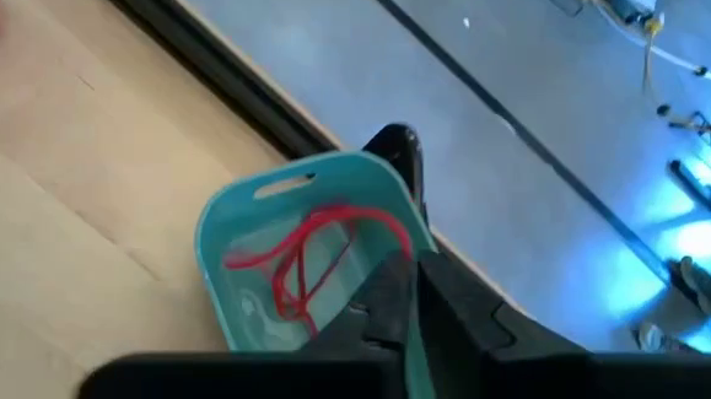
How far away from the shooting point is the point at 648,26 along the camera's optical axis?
2.35 metres

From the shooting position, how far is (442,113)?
59.19 inches

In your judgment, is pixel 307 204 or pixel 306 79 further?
pixel 306 79

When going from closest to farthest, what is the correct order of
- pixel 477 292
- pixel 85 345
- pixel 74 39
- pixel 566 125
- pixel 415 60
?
pixel 477 292
pixel 85 345
pixel 74 39
pixel 415 60
pixel 566 125

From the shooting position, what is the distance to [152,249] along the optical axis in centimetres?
21.8

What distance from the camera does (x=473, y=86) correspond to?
1620 millimetres

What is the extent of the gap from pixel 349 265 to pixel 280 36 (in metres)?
1.26

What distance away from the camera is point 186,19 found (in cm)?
24.1

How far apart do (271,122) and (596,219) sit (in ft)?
5.78

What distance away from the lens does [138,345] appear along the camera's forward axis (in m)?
0.20

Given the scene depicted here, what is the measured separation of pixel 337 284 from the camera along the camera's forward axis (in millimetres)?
237

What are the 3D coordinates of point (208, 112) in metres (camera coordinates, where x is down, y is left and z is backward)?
(-0.055, 0.092, -0.255)

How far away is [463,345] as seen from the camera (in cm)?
6.3

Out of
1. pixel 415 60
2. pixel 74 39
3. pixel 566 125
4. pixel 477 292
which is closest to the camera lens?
pixel 477 292

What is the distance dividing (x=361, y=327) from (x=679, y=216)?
2.37 meters

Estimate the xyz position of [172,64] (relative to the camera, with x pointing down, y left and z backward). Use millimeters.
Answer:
(-84, 114, -254)

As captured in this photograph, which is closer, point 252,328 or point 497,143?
point 252,328

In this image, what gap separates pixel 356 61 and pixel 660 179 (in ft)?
5.25

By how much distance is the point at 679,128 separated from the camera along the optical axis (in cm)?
211.7

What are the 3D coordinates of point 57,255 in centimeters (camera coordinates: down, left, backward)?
(2.8, 14.7, -20.1)

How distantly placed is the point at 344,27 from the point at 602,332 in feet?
4.88

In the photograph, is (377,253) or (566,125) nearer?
(377,253)

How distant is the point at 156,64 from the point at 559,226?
5.285 feet
